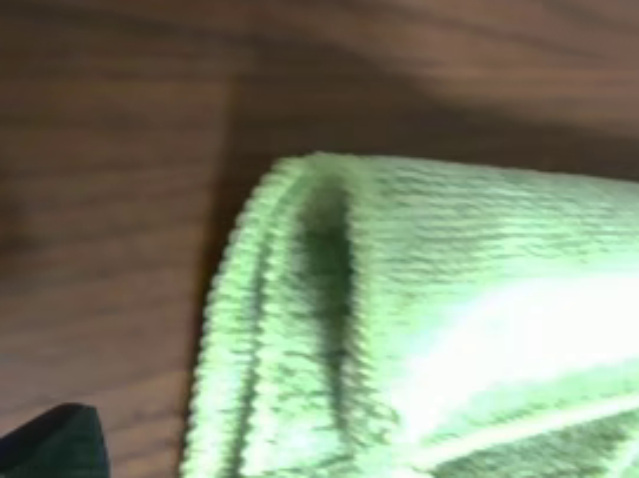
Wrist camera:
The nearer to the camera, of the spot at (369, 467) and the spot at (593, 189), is the spot at (369, 467).
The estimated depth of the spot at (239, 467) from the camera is 142mm.
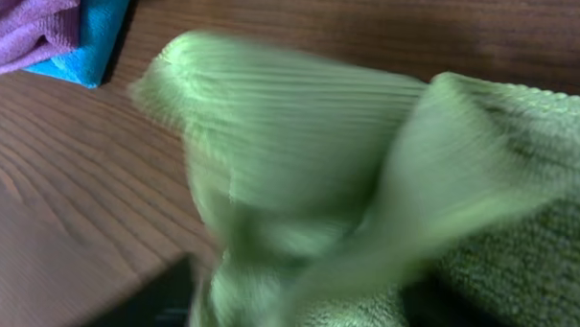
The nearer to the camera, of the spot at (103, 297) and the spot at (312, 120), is the spot at (312, 120).
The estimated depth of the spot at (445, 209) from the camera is 94mm.
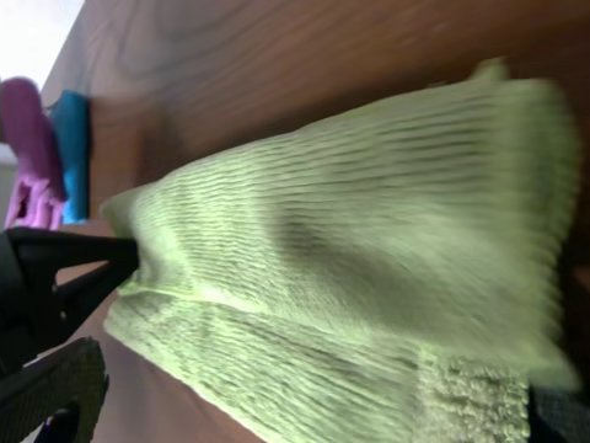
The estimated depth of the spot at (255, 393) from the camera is 153mm.
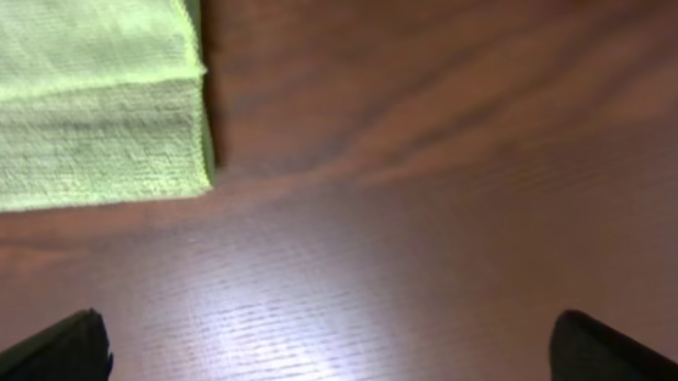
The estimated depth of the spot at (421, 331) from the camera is 233mm.
